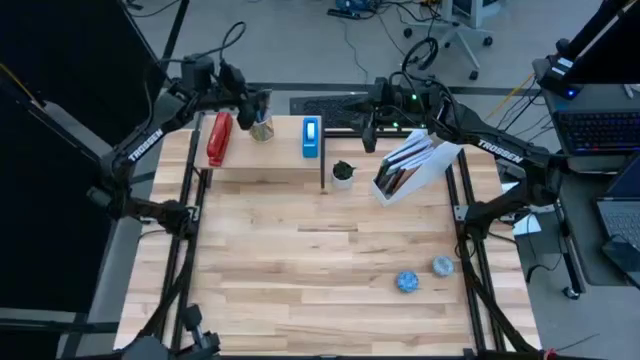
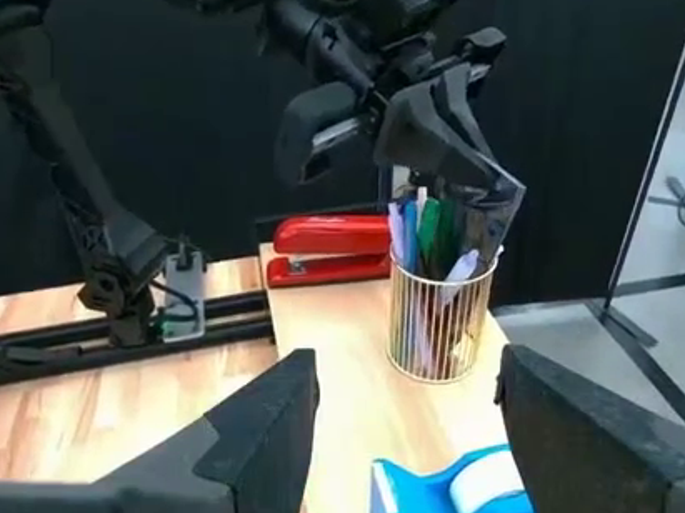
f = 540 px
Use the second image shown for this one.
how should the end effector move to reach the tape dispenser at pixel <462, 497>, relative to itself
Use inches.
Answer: It's 1.9 in to the right, 6.6 in down and 5.6 in forward.
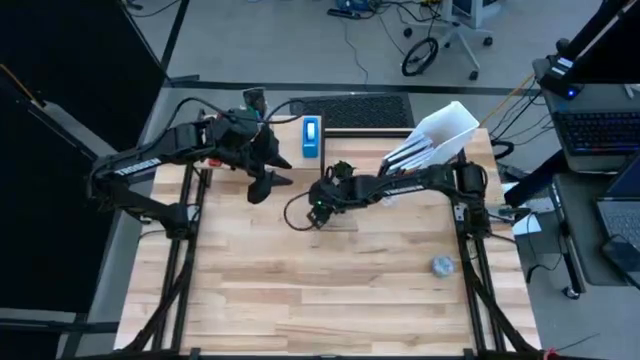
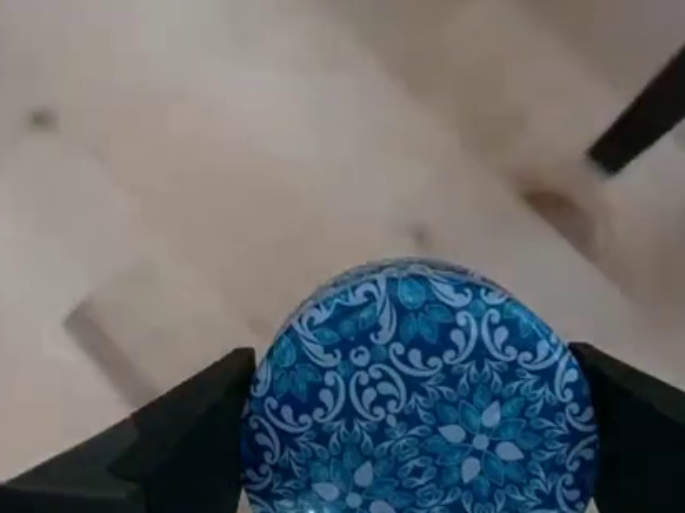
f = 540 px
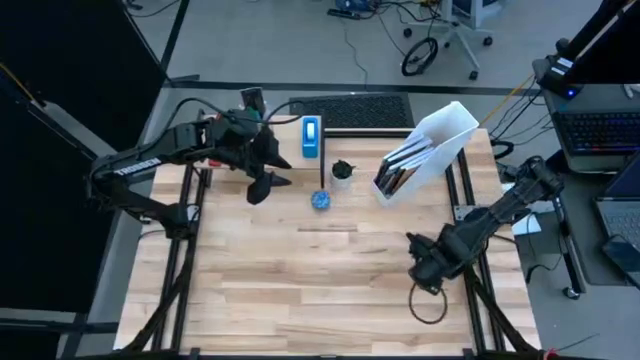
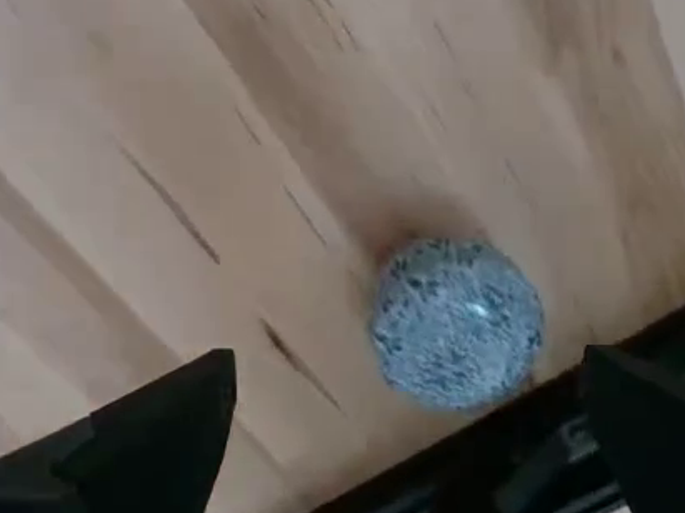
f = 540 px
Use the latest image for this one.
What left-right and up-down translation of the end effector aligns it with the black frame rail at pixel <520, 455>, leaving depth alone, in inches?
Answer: Translate 2.4 in to the right and 3.9 in down.
